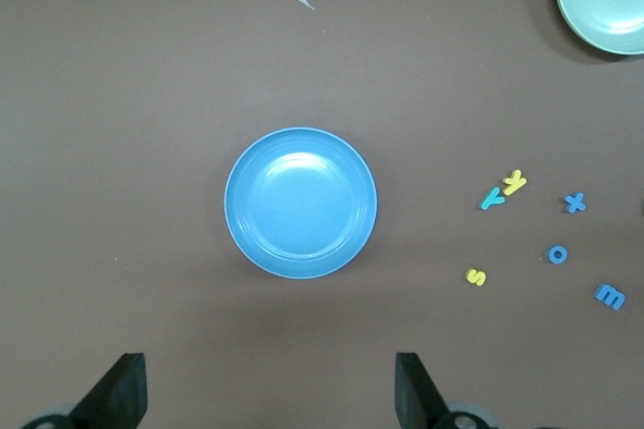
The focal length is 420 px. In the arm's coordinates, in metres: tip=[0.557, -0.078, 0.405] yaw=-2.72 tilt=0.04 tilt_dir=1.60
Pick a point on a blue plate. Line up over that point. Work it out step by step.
Blue plate: pixel (301, 197)
Where the gripper would land: (295, 212)
Offset right in the picture ~ 0.009 m
Offset up in the picture ~ 0.019 m
Picture right, in the arm's axes = (cos(yaw), sin(yaw)) = (cos(-2.72), sin(-2.72)) = (-0.912, -0.409)
Picture up, in the arm's axes = (-sin(yaw), cos(yaw)) = (0.409, -0.912)
Move = offset right * picture right + offset up * picture up = 0.009 * (-0.912, -0.409) + 0.019 * (0.409, -0.912) = (0.000, -0.021) m
Goal = tip + move = (0.557, -0.078) + (0.000, -0.021) = (0.557, -0.099) m
Distance to move = sqrt(0.000**2 + (-0.021)**2) = 0.021 m
Lined up before the move (within 0.02 m)? 0.021 >= 0.02, so no
